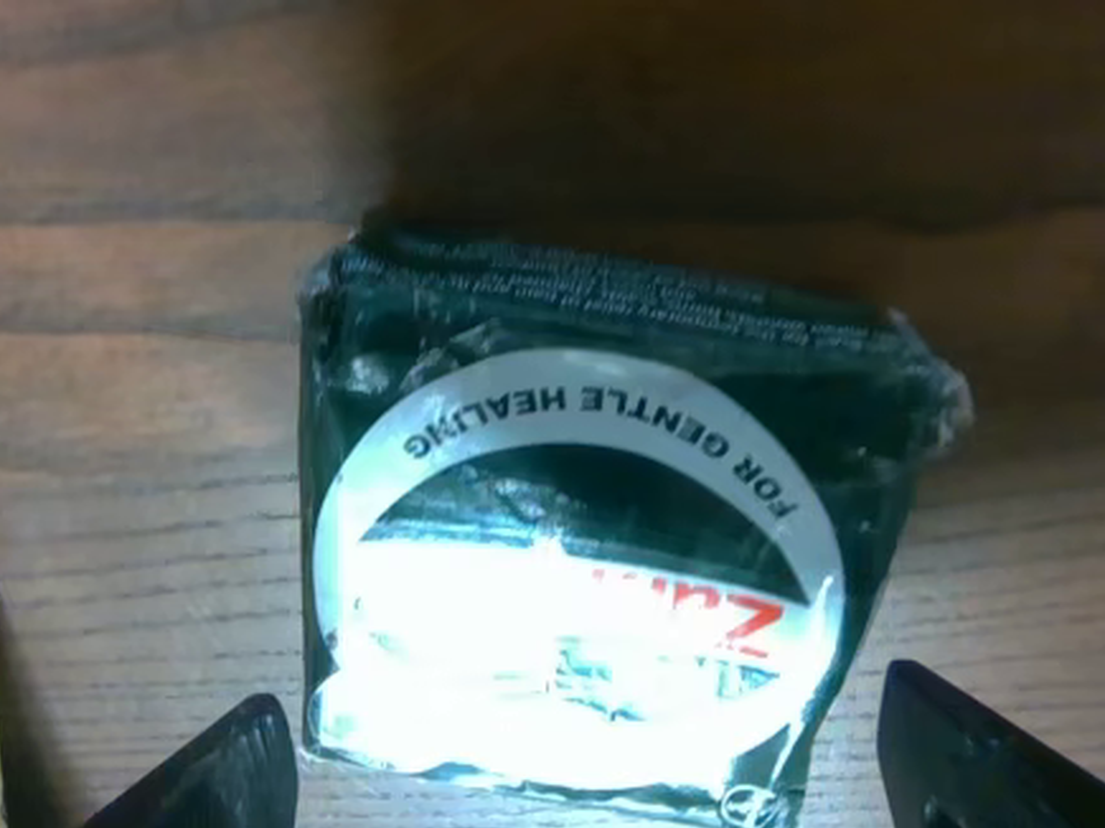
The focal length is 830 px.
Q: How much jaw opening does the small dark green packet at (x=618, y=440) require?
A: around 6.1 cm
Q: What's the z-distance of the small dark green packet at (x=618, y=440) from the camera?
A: around 8.0 cm
